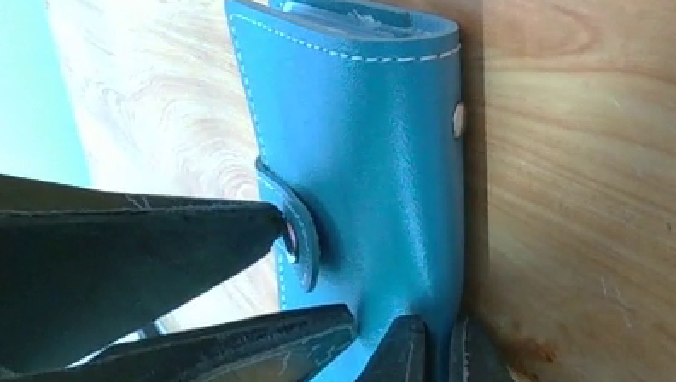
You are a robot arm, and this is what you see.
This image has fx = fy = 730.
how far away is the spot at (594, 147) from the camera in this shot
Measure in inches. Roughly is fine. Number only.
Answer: 4
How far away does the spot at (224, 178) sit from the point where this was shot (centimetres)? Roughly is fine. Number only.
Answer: 29
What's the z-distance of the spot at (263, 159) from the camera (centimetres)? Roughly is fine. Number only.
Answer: 18
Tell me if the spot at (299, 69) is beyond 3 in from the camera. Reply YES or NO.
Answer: YES
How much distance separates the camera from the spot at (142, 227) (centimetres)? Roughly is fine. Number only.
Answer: 15
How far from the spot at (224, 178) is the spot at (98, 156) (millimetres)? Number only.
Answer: 337
